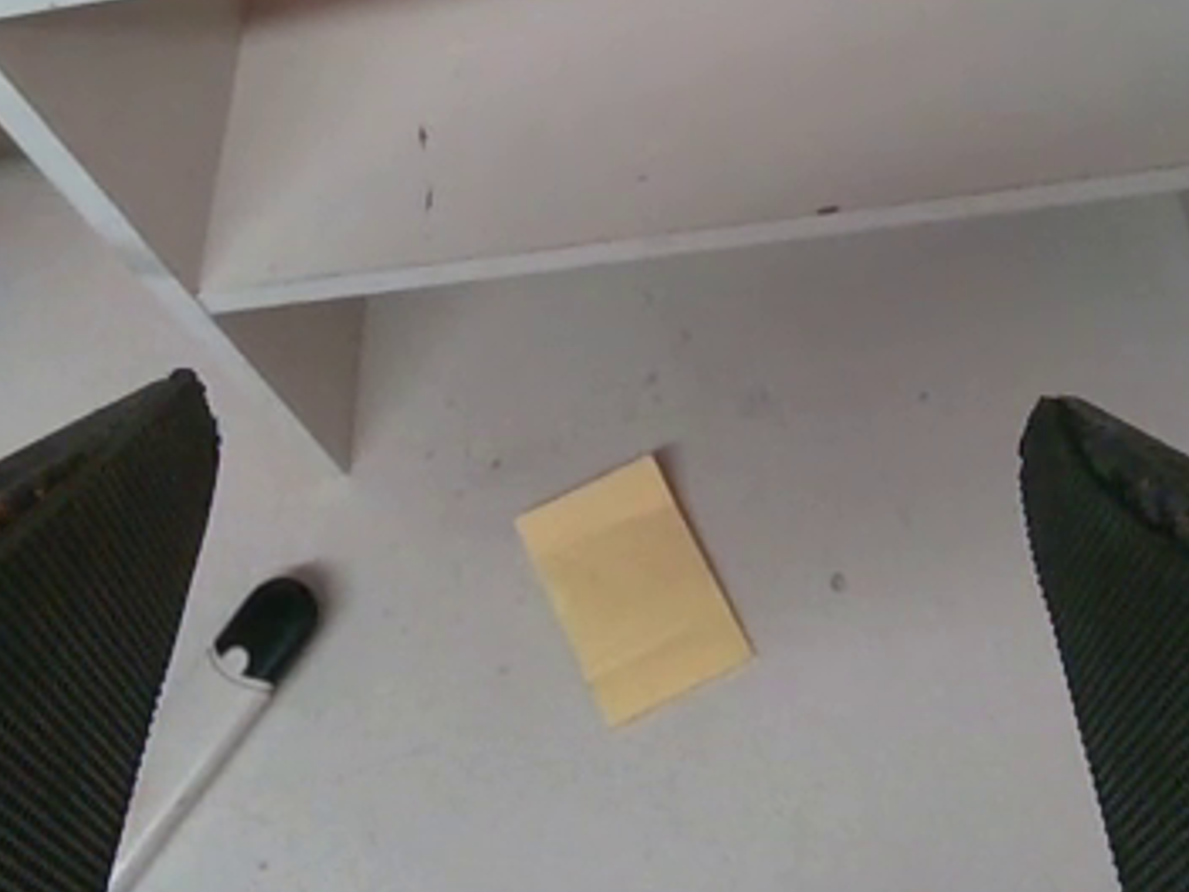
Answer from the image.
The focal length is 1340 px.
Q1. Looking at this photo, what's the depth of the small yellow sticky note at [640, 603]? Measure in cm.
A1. 43.4 centimeters

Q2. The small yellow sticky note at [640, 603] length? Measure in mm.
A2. 73 millimeters

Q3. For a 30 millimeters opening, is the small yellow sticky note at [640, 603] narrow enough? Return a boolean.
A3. false

